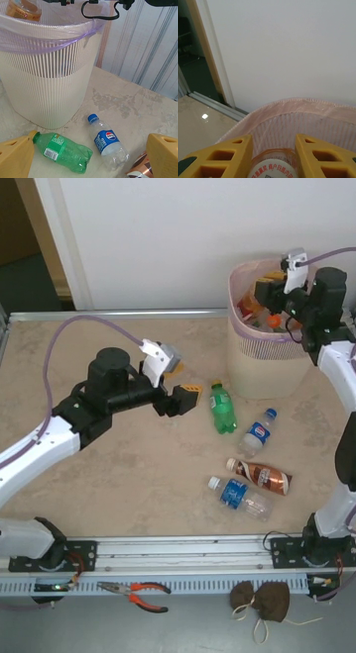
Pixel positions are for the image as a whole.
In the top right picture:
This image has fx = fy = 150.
fingertips to the white cap @ (272, 168):
2.1 cm.
